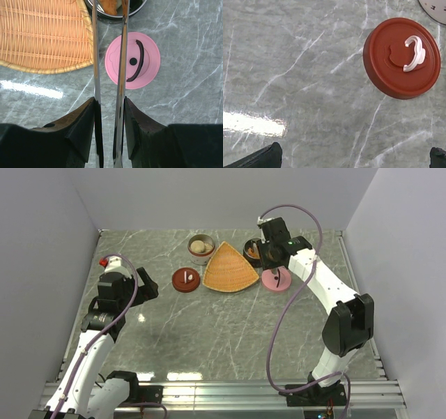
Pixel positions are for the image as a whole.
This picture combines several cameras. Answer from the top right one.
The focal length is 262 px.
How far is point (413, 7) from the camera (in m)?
0.402
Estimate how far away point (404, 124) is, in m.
0.369
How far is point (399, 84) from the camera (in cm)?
35.7
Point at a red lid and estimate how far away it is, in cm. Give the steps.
Position in the image: (393, 65)
Edges: (373, 30), (430, 87)
Apparent size = √((430 - 373)² + (87 - 30)²) = 81 px
Real size ≈ 11.3 cm
Distance from the camera = focal length × real size / apparent size = 262 × 11.3 / 81 = 36.6 cm
